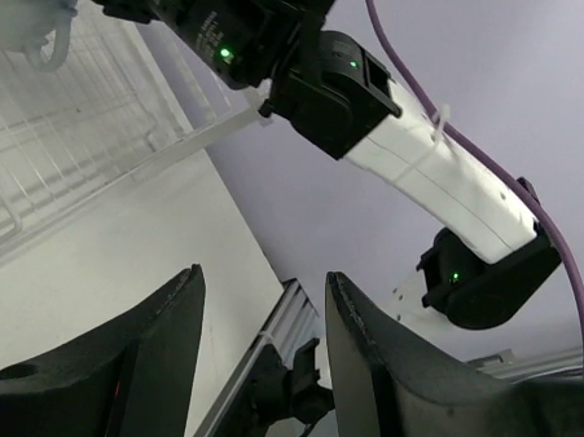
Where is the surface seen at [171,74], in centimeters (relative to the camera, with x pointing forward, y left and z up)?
(84.2, 20.1, 24.1)

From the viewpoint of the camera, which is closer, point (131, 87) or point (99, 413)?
point (99, 413)

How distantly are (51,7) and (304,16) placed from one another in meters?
0.22

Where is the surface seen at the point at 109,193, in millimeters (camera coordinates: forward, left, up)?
(623, 226, 31)

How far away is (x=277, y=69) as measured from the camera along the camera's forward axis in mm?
344

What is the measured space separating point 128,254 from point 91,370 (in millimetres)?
565

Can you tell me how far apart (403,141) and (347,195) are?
49.5cm

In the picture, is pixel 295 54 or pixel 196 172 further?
pixel 196 172

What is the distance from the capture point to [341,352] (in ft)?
0.38

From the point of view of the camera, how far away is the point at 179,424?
118 millimetres

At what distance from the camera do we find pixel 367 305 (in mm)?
114

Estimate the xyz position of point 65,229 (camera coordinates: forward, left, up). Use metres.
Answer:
(0.544, 0.246, -0.012)

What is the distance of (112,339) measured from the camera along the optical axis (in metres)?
0.09

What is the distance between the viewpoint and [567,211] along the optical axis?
30.74 inches

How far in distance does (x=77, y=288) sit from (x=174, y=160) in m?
0.17

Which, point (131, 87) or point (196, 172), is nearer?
point (131, 87)

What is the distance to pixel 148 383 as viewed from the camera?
3.61 inches

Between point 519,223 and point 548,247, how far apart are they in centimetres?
3.0

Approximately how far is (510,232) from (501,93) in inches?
15.56

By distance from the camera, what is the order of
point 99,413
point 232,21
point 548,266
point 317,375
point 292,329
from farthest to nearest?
point 292,329 → point 317,375 → point 548,266 → point 232,21 → point 99,413

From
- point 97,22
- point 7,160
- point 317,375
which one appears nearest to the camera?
point 7,160

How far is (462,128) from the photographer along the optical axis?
77.5cm

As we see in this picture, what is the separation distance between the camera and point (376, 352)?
8.7 centimetres
